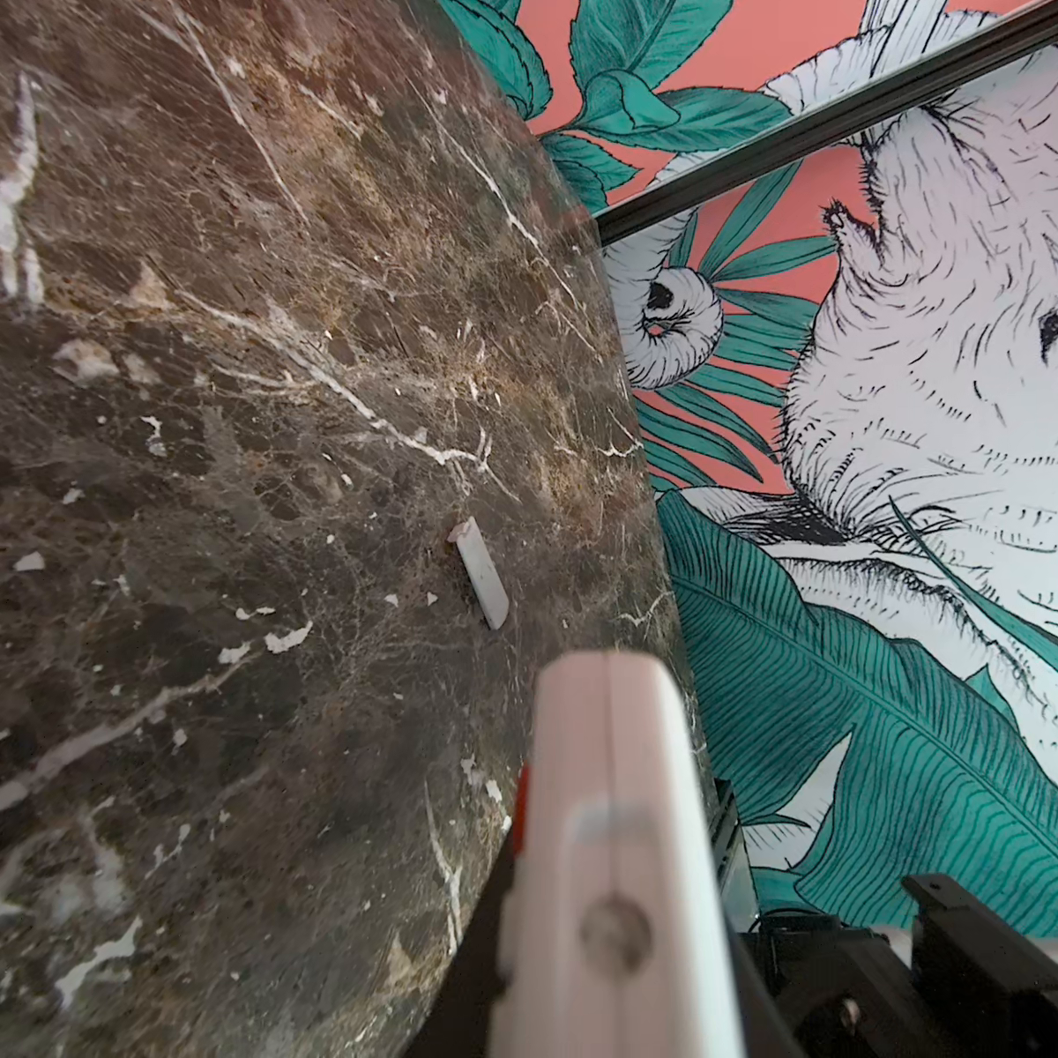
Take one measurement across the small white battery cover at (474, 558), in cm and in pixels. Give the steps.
Actual size ≈ 6.2 cm
Endpoints: (458, 524), (505, 621)
Apparent size = √((505 − 458)² + (621 − 524)²) = 108 px
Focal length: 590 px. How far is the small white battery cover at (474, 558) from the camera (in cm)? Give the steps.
Distance from the camera = focal length × actual size ÷ apparent size = 590 × 6.2 ÷ 108 = 33.9 cm
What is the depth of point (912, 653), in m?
0.687
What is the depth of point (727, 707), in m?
0.763
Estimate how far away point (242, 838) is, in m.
0.186
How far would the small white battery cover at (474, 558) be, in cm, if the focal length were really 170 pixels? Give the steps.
Distance from the camera = focal length × actual size ÷ apparent size = 170 × 6.2 ÷ 108 = 9.8 cm
